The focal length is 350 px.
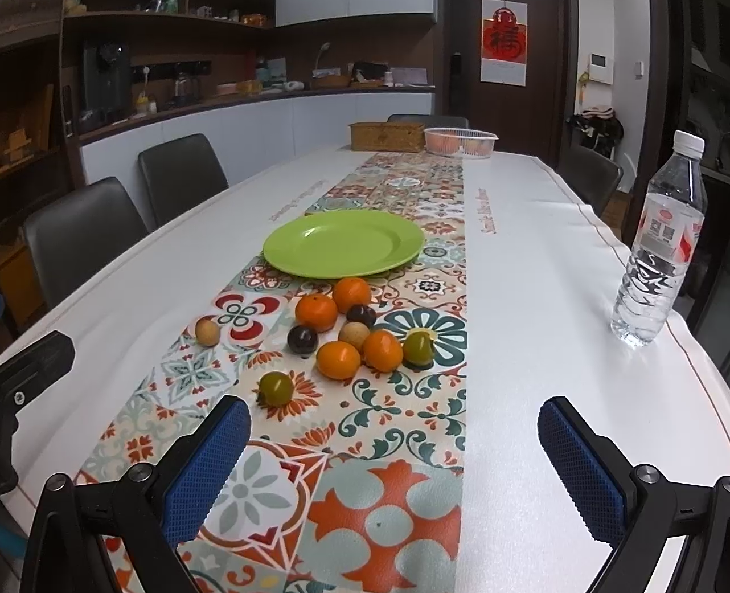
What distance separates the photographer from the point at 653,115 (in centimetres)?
120.1

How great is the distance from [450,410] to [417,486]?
0.070m

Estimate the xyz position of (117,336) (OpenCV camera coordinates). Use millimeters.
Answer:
(-292, 47, 337)

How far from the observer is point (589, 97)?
1.721m

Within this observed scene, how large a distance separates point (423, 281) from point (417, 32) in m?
2.228

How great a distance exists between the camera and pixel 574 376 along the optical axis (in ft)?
0.869

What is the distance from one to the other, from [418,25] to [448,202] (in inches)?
76.77

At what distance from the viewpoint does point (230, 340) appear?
1.083 feet

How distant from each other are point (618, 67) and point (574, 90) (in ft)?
1.259

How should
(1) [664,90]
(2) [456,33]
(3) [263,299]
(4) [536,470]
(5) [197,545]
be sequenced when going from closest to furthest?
(5) [197,545], (4) [536,470], (3) [263,299], (1) [664,90], (2) [456,33]

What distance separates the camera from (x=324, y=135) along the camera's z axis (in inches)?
82.10

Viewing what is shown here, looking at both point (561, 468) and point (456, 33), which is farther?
point (456, 33)

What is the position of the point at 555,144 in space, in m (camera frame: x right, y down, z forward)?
(1.356, -1.102, 2.096)

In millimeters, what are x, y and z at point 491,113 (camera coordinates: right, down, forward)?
(881, -1311, 2147)

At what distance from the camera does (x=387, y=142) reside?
3.728ft

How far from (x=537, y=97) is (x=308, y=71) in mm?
1642

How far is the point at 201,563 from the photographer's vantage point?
149 mm

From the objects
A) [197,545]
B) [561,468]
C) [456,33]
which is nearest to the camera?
[561,468]

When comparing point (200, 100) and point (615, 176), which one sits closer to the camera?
point (615, 176)

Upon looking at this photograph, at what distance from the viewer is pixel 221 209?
69.1 centimetres

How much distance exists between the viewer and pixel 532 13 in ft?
5.412

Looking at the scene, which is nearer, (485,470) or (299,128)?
(485,470)

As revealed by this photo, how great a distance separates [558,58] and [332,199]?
7.591ft
